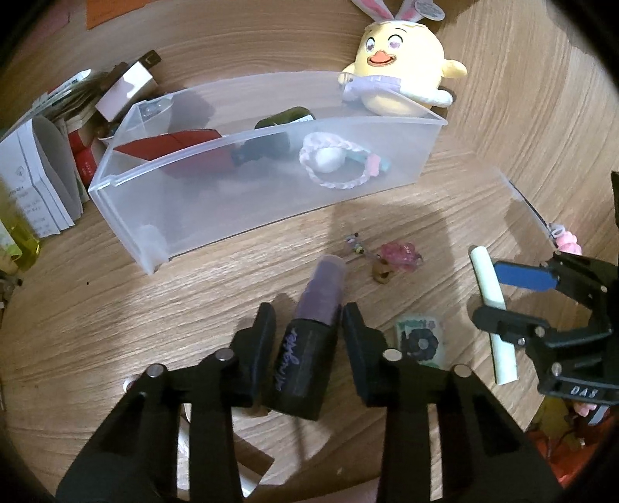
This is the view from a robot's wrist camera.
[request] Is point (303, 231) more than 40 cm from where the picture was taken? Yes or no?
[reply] no
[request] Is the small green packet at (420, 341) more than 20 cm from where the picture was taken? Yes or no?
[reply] no
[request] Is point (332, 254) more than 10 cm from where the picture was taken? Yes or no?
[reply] yes
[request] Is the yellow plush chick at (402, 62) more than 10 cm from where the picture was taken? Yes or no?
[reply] yes
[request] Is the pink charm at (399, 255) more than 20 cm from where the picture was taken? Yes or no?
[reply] no
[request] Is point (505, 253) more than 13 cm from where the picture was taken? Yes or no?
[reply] yes
